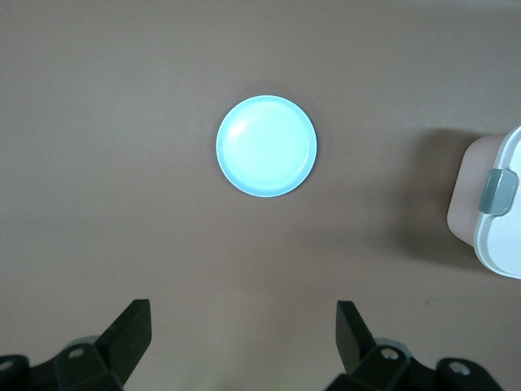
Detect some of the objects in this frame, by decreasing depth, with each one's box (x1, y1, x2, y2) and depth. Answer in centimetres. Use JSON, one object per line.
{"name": "light blue round plate", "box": [217, 95, 317, 197], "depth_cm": 59.2}
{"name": "white plastic food container", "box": [448, 126, 521, 279], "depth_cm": 45.0}

